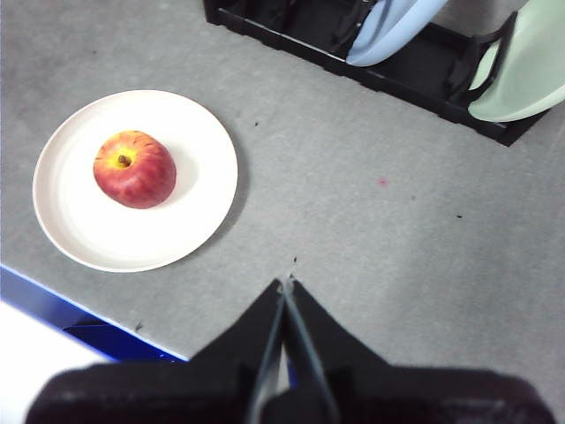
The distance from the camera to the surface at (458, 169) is 45.3 centimetres.
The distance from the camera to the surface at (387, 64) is 46.5 centimetres.
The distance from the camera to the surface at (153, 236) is 39.7 centimetres.
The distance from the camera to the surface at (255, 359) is 8.1 centimetres.
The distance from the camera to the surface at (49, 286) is 38.2 centimetres.
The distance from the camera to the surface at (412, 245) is 42.0 centimetres.
